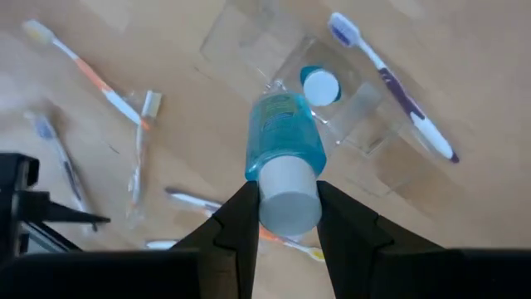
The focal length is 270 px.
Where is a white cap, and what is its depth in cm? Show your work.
Pixel: (290, 203)
Edges: (288, 156), (291, 235)
Size in the image = sqrt((291 - 288)^2 + (235 - 156)^2) = 79 px
Real size: about 2.9 cm
Depth = focal length * real size / size in the image = 270 * 2.9 / 79 = 9.9 cm
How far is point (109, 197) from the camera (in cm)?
39.0
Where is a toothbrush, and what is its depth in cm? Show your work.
Pixel: (343, 29)
Edges: (331, 16), (459, 158)
Size in the image = sqrt((459 - 331)^2 + (158 - 16)^2) = 191 px
Real size: about 18.2 cm
Depth = focal length * real size / size in the image = 270 * 18.2 / 191 = 25.7 cm
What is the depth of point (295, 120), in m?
0.13
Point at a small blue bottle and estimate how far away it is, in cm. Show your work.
Pixel: (286, 157)
Edges: (246, 157), (326, 161)
Size in the image = sqrt((326 - 246)^2 + (161 - 157)^2) = 80 px
Real size: about 3.3 cm
Depth = focal length * real size / size in the image = 270 * 3.3 / 80 = 11.1 cm
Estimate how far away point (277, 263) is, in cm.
36.3
